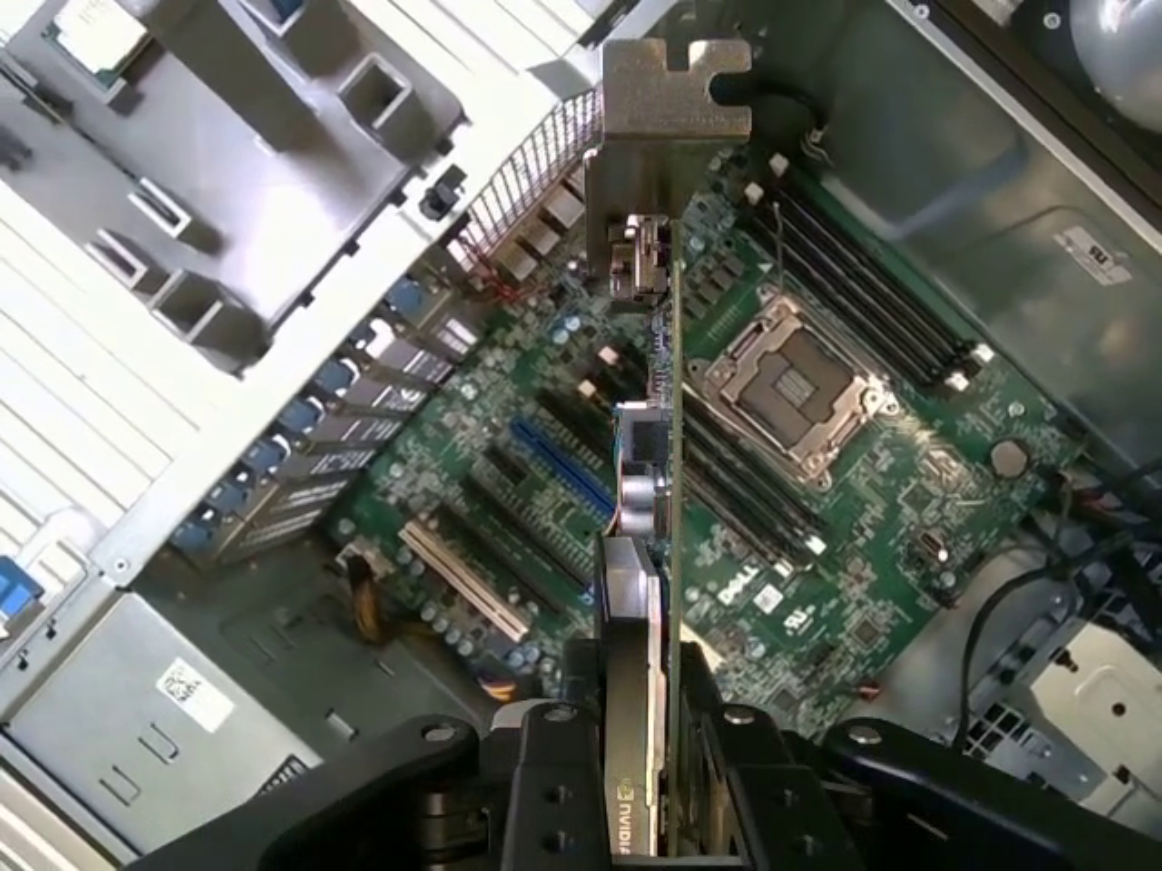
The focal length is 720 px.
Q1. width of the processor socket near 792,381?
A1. Approximately 8.1 centimetres

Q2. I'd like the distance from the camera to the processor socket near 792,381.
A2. Approximately 38.7 centimetres

